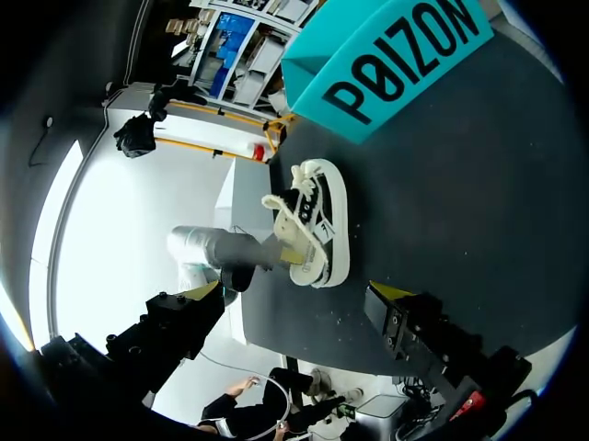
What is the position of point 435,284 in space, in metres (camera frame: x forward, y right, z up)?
(0.187, 0.178, -0.084)

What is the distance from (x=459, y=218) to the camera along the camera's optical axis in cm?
17.3

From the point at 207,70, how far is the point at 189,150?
131.2cm

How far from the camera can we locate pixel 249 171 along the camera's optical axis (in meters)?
0.676

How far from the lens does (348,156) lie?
1.205 ft

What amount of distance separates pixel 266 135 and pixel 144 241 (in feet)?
6.171

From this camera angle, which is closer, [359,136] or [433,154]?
[433,154]

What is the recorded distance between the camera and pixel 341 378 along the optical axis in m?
1.006

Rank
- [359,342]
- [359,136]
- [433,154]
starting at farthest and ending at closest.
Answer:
[359,136] > [359,342] > [433,154]

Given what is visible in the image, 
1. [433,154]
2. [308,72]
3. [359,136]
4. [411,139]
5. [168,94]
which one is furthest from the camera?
[168,94]

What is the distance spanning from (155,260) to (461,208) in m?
1.861

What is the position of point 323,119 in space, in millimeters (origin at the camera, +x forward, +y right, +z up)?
(287, 46, 160)

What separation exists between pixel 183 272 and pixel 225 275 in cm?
15.8

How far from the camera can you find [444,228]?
0.192 metres

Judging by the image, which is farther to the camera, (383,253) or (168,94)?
(168,94)

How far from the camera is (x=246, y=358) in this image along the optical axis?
4.474 feet

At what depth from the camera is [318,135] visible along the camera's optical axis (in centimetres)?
47.2

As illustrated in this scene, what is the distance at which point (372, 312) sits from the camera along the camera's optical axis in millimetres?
94

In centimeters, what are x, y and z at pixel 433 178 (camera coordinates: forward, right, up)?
(21.1, 18.7, 5.3)

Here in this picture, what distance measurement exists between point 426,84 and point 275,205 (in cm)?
33.9

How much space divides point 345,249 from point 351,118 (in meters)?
0.223

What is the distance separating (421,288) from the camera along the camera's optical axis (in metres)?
0.204
